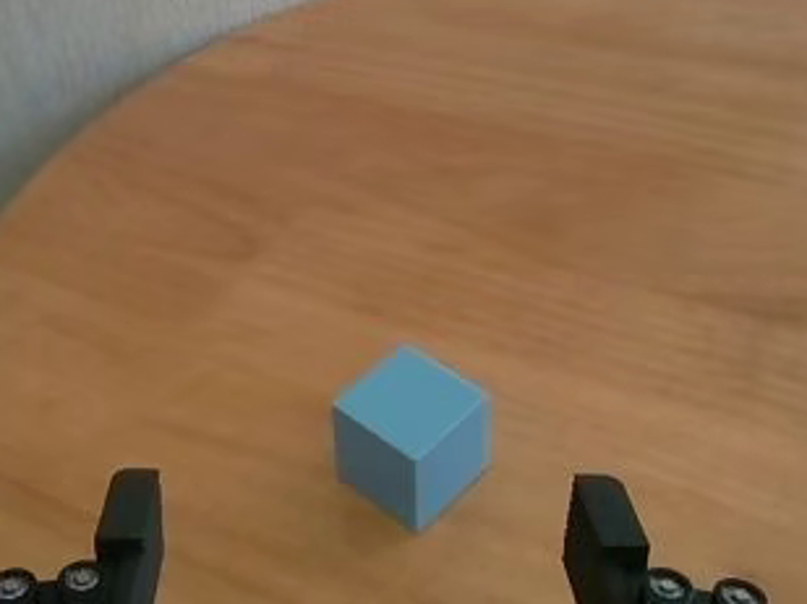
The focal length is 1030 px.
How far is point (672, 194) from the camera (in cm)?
37.6
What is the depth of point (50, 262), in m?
0.38
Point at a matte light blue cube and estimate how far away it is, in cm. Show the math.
Pixel: (413, 422)
Edge pixels: (358, 381), (466, 488)
Apparent span = √((466 - 358)² + (488 - 381)²) = 152 px
Physical span ≈ 4.1 cm
Depth = focal length · physical span / apparent span = 1030 · 4.1 / 152 = 27.8 cm
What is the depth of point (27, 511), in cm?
28.8
